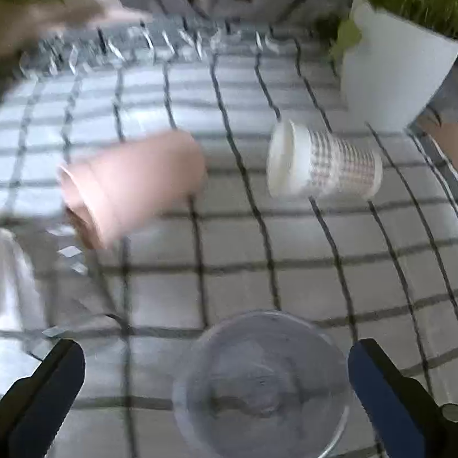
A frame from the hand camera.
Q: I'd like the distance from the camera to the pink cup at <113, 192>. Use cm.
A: Close to 22.6 cm.
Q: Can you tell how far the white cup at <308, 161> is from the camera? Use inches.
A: About 10.3 in from the camera.
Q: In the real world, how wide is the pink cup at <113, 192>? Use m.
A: Close to 0.062 m.
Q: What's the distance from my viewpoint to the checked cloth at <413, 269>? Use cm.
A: 27.9 cm.
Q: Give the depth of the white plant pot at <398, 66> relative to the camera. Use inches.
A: Maybe 11.7 in.
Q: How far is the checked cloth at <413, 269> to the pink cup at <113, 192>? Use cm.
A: Just about 26.5 cm.
